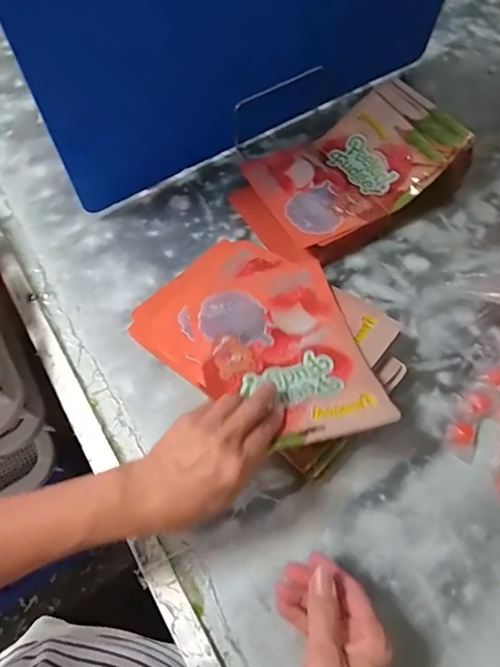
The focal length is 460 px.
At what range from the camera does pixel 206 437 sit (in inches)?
13.69

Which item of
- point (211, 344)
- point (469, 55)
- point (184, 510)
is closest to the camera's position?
point (184, 510)

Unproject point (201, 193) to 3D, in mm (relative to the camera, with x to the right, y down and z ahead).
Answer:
(-67, -193, 629)

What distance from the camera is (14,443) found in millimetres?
563

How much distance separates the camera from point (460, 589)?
1.318 ft

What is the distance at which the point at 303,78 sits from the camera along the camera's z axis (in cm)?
63.8

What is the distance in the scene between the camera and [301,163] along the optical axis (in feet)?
1.946

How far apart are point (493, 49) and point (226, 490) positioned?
0.855m

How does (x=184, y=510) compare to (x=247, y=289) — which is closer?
(x=184, y=510)

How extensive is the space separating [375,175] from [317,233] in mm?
127

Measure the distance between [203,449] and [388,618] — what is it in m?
0.229

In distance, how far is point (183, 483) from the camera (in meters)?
0.331

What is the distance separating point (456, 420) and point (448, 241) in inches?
9.48

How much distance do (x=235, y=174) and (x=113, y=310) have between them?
26.4cm

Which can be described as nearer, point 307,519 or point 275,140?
point 307,519

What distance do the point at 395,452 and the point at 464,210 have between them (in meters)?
0.347

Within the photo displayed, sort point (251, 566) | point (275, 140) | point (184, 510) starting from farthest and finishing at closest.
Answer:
point (275, 140), point (251, 566), point (184, 510)

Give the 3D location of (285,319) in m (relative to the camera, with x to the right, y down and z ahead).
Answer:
(0.038, -0.015, 0.489)

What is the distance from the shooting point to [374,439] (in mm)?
461

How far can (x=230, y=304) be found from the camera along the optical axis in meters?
0.500

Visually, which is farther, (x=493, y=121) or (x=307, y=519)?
(x=493, y=121)

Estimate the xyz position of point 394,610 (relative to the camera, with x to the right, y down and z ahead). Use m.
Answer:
(0.125, 0.240, 0.397)

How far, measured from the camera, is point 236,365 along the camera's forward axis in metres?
0.457
